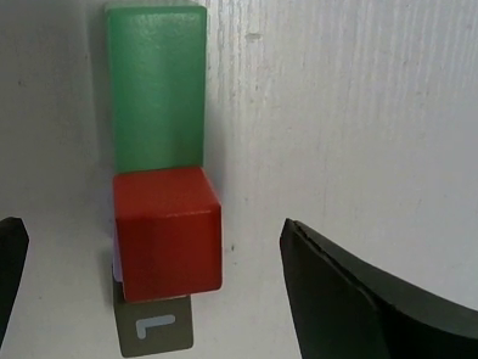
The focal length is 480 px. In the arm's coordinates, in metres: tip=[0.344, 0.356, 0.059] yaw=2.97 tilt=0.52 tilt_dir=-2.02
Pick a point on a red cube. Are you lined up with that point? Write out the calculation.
Red cube: at (168, 208)
Going straight down, the gripper lands at: (152, 229)
Gap right in the picture ≈ 0.003 m
Gap up in the picture ≈ 0.013 m
Picture right, in the arm's axes = (cos(yaw), sin(yaw)) = (cos(2.97), sin(2.97)) = (-0.985, 0.171)
Picture up, in the arm's axes = (-sin(yaw), cos(yaw)) = (-0.171, -0.985)
Move = gap right · picture right + gap up · picture up = 0.003 · (-0.985, 0.171) + 0.013 · (-0.171, -0.985) = (-0.005, -0.012) m
New position = tip + move = (0.344, 0.356) + (-0.005, -0.012) = (0.339, 0.344) m
Length of the move = √((-0.005)² + (-0.012)²) = 0.013 m
Lined up (within 0.02 m)? 0.013 < 0.02, so yes
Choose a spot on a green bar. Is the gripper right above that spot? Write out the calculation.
Green bar: at (155, 35)
Going straight down, the gripper lands at: (152, 229)
Gap right in the picture ≈ 0.002 m
Gap up in the picture ≈ 0.057 m
Picture right, in the arm's axes = (cos(yaw), sin(yaw)) = (cos(2.97), sin(2.97)) = (-0.985, 0.171)
Picture up, in the arm's axes = (-sin(yaw), cos(yaw)) = (-0.171, -0.985)
Move = gap right · picture right + gap up · picture up = 0.002 · (-0.985, 0.171) + 0.057 · (-0.171, -0.985) = (-0.012, -0.056) m
New position = tip + move = (0.344, 0.356) + (-0.012, -0.056) = (0.332, 0.300) m
Length of the move = √((-0.012)² + (-0.056)²) = 0.057 m
Lined up (within 0.02 m)? 0.057 ≥ 0.02, so no
